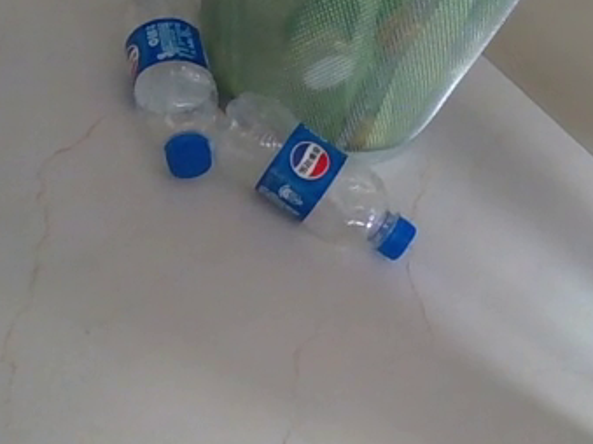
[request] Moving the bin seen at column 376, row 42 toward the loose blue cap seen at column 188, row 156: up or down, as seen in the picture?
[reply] down
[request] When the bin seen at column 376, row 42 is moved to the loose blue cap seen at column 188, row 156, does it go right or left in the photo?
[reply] left
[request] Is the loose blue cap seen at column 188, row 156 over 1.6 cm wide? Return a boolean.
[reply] true
